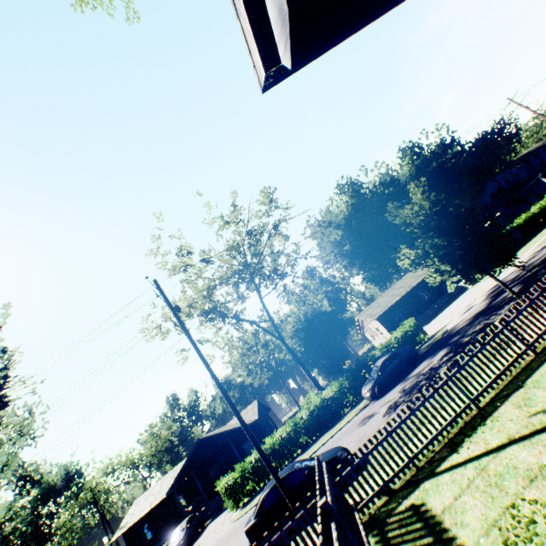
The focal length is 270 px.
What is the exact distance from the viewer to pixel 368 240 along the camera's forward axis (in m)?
65.1

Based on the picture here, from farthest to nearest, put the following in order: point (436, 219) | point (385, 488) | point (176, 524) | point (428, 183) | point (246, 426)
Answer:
point (428, 183) > point (176, 524) > point (436, 219) > point (246, 426) > point (385, 488)

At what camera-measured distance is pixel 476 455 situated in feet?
20.8

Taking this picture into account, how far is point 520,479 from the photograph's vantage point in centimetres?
489

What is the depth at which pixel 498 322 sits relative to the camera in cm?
873

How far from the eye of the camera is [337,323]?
64.7 meters

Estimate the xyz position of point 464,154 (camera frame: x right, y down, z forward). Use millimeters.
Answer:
(47794, -29485, 68125)

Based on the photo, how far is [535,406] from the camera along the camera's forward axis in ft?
20.6

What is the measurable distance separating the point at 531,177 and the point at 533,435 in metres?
62.6

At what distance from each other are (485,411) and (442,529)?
12.2 feet

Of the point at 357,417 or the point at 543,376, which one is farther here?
the point at 357,417

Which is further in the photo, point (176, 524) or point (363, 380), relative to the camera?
point (176, 524)

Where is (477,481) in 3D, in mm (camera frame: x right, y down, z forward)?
(4201, 4289, 5613)

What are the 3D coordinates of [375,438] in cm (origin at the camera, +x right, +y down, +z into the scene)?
(304, 491, 809)

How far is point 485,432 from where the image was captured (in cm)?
680

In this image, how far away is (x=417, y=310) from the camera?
3775 centimetres

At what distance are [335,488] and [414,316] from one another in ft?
116

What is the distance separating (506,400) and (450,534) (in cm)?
406

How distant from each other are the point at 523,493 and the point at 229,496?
22.7 metres

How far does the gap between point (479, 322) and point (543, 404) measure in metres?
11.9

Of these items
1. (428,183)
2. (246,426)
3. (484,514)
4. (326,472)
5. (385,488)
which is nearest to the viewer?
(484,514)

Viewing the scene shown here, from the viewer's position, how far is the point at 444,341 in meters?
18.8

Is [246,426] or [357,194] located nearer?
[246,426]
